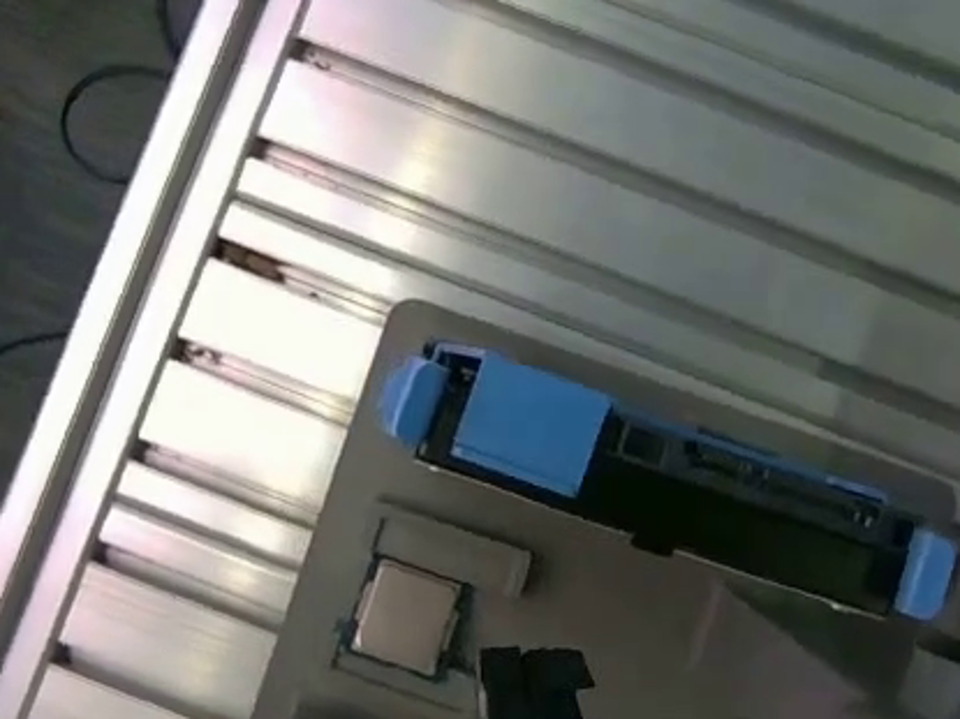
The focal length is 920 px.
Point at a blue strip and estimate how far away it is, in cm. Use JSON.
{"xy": [921, 595], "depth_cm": 17.2}
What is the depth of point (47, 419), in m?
0.34
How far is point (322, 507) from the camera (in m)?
0.34
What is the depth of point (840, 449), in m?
0.33
